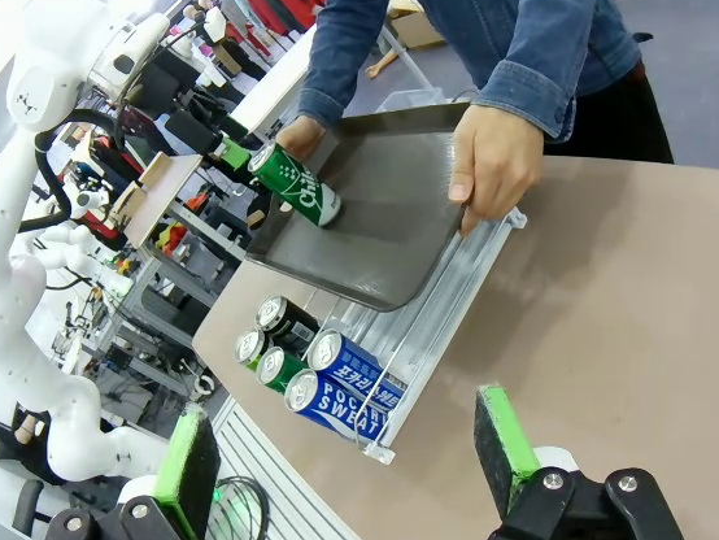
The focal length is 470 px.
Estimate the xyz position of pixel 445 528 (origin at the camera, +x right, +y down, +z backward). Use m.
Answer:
(0.091, 0.279, -0.448)

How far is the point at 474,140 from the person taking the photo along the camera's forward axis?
1.462 ft

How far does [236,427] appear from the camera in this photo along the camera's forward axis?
1030mm

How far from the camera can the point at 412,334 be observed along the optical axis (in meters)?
0.64

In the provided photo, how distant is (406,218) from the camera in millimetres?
554

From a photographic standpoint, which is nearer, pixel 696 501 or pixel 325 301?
pixel 696 501

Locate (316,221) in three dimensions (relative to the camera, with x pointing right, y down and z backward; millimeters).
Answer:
(-60, -67, -647)

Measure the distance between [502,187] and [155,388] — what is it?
10.751ft

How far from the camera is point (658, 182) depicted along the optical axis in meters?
0.50

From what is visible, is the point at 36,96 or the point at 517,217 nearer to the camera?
the point at 36,96

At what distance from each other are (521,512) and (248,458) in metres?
0.97

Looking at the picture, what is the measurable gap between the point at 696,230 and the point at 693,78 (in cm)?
181.1

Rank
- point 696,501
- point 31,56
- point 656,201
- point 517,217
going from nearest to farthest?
1. point 696,501
2. point 31,56
3. point 656,201
4. point 517,217

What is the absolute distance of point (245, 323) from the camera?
3.220 ft

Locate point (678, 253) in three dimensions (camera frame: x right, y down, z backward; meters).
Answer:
(0.356, -0.020, -0.441)

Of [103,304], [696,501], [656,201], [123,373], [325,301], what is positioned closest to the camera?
[696,501]

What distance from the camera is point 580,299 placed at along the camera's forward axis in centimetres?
50.0

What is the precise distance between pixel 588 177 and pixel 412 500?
1.580 feet

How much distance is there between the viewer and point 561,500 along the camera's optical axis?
0.08 meters

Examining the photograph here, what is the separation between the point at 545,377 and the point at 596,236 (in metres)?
0.19

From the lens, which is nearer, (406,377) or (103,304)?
(406,377)

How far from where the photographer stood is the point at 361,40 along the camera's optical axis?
2.529 feet

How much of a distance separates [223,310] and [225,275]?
248.4 centimetres
